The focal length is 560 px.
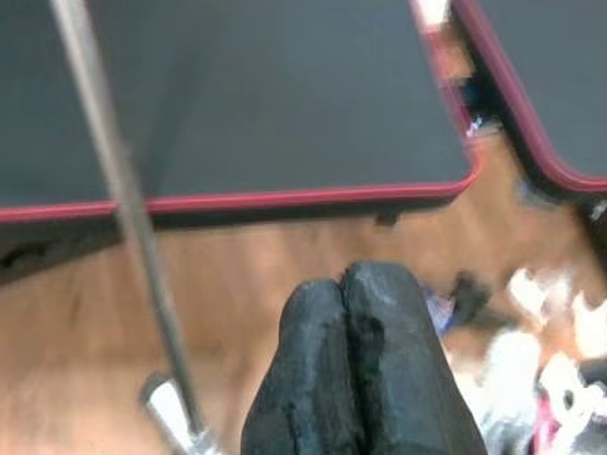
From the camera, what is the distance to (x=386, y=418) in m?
0.064

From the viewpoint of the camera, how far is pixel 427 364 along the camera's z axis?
0.232 feet

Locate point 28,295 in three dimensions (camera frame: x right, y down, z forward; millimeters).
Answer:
(-404, 100, 815)

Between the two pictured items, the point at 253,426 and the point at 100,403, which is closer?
the point at 253,426

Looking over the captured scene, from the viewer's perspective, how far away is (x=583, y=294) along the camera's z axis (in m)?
0.885

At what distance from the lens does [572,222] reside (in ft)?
3.154

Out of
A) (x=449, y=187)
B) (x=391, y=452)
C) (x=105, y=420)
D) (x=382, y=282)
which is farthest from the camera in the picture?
(x=105, y=420)

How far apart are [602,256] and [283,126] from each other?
0.750m

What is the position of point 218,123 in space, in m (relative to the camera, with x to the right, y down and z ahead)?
(-0.063, -0.077, 0.407)

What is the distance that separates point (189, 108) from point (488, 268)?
2.128ft

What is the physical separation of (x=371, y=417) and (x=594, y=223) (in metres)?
0.994

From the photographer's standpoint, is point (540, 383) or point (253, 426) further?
point (540, 383)

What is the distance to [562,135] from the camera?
18.81 inches

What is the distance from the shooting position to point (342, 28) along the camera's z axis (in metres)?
0.494

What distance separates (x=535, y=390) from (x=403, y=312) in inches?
31.53

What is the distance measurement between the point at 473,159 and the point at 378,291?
0.376m

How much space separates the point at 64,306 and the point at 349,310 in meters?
0.813

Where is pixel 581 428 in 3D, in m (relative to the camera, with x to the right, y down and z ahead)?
(0.380, 0.274, 0.748)

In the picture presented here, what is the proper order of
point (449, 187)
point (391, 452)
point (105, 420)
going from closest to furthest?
point (391, 452), point (449, 187), point (105, 420)

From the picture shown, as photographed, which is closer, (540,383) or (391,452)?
(391,452)

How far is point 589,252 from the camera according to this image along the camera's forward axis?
0.936 meters

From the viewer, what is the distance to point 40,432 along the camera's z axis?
0.731 meters

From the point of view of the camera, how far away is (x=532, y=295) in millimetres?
882
